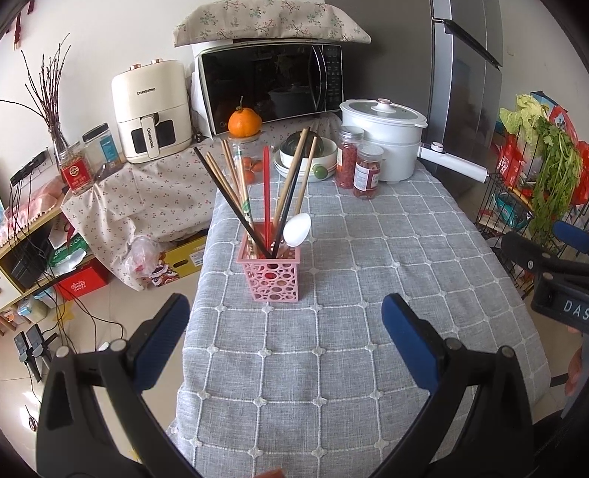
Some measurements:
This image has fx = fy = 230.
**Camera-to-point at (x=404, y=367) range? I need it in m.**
0.240

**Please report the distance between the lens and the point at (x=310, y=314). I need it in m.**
0.313

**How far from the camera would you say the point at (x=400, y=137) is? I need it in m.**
0.445

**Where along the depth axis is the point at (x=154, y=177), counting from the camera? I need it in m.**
0.552

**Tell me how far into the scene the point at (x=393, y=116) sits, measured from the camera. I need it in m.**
0.450

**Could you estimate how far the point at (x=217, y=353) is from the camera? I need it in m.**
0.268

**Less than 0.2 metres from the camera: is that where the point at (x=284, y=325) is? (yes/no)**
no

